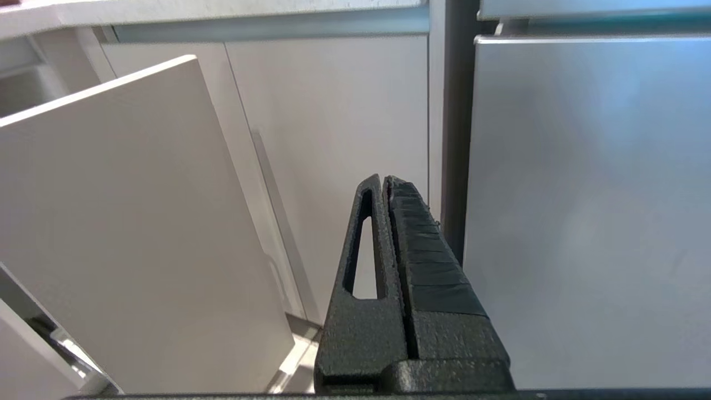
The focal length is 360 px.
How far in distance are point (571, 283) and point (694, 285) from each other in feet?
0.335

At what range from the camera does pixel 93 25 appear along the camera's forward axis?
58.2cm

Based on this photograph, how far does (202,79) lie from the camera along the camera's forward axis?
482 millimetres

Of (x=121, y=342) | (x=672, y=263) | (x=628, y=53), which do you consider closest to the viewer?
(x=628, y=53)

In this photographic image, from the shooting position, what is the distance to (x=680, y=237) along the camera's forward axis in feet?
1.015

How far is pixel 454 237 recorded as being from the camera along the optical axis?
21.67 inches

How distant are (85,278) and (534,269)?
1.672 ft

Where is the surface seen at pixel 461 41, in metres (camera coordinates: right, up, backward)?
(0.121, 0.184, -0.389)

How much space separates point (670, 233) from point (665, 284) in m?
0.063

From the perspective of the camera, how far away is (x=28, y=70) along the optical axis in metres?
0.612

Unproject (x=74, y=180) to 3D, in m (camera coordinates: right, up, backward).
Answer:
(-0.295, 0.027, -0.369)

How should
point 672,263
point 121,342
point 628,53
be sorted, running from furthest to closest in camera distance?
point 121,342
point 672,263
point 628,53

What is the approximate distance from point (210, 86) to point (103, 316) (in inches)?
14.43

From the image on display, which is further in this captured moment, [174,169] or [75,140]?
[174,169]

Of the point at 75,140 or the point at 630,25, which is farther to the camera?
the point at 75,140

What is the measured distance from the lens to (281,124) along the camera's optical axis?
1.805 feet

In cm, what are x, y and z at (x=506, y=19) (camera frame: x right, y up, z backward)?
(13.3, 16.3, -30.1)

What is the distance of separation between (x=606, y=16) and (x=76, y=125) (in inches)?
19.63

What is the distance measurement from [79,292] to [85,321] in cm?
3.9

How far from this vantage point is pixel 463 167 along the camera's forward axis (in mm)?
403

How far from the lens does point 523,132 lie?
321 millimetres

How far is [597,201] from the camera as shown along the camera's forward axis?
0.325 meters
